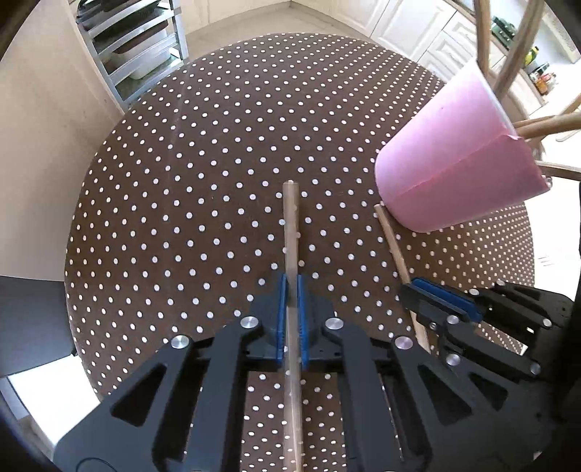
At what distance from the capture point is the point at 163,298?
0.135 m

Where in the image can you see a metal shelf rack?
(134, 47)

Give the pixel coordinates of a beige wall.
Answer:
(39, 127)

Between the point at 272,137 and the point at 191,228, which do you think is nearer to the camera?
the point at 191,228

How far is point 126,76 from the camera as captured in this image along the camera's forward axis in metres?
0.418

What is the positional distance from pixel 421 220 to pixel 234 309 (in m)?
0.154

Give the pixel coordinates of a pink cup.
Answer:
(457, 170)

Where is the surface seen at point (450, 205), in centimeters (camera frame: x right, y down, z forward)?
(10.7, -1.3, 12.3)

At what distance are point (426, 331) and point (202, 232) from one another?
0.206 m

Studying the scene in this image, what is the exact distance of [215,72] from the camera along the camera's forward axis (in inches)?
7.11

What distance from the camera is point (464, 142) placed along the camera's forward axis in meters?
0.089

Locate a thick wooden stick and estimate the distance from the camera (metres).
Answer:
(291, 225), 0.152 metres

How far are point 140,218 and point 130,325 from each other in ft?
0.274

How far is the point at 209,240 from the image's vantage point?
0.150 m

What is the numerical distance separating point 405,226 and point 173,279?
7.33 inches

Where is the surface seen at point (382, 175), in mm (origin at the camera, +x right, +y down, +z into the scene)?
(75, -41, 171)

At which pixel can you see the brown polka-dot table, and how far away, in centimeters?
[203, 153], 16.4 centimeters

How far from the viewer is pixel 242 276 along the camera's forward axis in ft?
0.486

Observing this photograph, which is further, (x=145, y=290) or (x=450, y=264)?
(x=450, y=264)

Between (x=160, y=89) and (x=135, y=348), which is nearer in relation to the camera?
(x=135, y=348)

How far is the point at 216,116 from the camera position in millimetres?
171

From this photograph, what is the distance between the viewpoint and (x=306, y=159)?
174 millimetres
